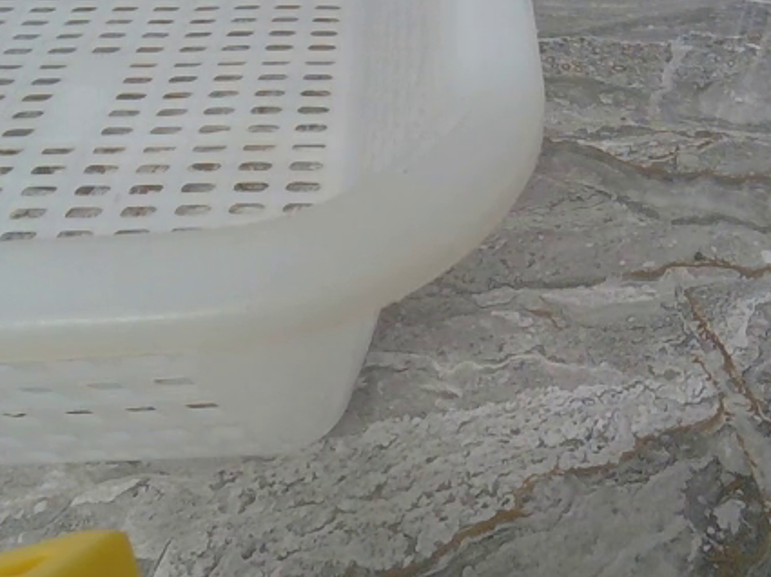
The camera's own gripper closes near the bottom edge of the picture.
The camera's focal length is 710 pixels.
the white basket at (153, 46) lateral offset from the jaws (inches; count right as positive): -5
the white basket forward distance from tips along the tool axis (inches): 8
